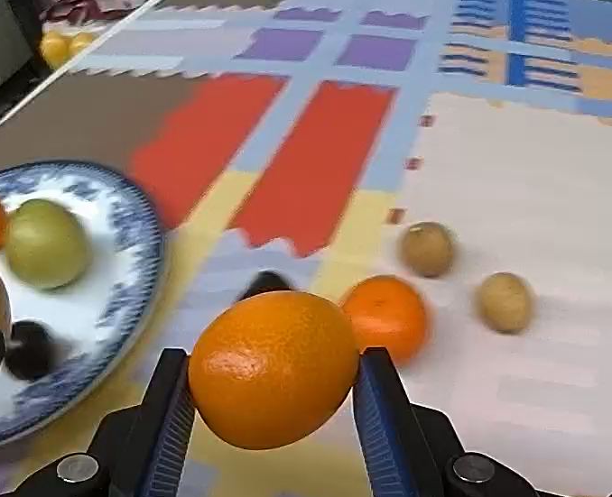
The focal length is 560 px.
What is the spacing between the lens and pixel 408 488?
0.246 feet

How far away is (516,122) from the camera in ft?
1.176

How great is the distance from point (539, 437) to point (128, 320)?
188 mm

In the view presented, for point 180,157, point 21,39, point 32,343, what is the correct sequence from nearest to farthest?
point 32,343, point 180,157, point 21,39

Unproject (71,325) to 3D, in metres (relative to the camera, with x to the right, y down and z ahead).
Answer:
(-0.116, 0.039, 0.259)

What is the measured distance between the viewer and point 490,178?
1.048ft

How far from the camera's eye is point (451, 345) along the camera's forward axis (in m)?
0.243

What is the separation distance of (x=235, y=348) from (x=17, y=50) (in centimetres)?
224.1

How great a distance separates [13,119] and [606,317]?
0.465 metres

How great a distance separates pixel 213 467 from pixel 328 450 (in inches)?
1.82

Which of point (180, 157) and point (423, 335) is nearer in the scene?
point (423, 335)

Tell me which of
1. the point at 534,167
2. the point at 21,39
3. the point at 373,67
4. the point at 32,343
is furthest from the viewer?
the point at 21,39

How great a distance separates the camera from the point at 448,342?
0.243 m

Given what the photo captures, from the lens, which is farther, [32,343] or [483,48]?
[483,48]

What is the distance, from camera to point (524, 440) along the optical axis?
0.674 feet

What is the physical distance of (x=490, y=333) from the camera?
9.61 inches

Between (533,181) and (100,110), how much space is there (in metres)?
0.330

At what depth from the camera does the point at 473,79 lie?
15.87 inches

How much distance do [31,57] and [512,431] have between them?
228.7 cm

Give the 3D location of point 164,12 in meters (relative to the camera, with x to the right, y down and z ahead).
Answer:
(-0.157, -0.265, 0.571)

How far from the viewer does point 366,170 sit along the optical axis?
0.333 meters

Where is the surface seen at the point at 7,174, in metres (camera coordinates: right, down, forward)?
(-0.208, -0.050, 0.347)
